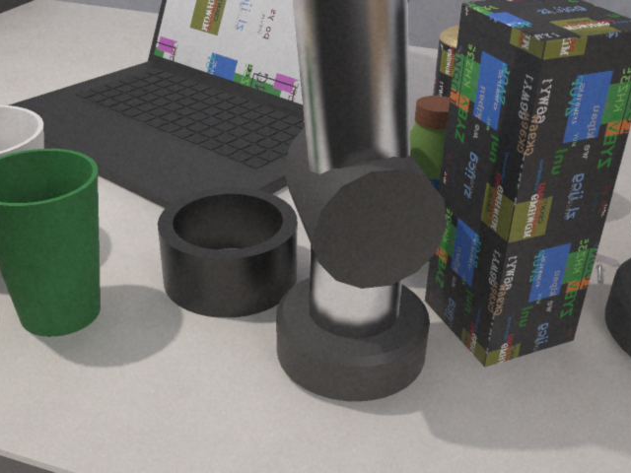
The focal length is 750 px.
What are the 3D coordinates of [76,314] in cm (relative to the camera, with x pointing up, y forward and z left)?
(-5.0, 48.3, 15.3)

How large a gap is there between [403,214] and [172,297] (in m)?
0.205

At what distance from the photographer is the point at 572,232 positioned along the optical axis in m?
0.438

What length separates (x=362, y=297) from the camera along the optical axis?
1.383 ft

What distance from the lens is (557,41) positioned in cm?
36.2

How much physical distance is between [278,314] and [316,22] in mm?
188

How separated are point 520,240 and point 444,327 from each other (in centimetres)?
10.3

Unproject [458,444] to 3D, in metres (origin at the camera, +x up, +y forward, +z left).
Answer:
(-0.116, 0.416, -0.080)

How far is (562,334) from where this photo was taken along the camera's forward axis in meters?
0.485

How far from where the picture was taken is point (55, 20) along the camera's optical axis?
1.072 m

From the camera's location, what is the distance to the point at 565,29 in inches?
14.87

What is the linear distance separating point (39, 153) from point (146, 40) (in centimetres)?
56.3

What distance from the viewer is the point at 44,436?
1.360ft

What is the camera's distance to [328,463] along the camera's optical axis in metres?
0.403

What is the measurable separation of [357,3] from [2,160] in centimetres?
26.1

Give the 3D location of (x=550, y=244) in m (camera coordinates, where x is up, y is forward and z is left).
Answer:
(-0.005, 0.436, -0.137)

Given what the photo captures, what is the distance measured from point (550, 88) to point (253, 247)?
21.3 centimetres

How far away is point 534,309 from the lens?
46.0 cm
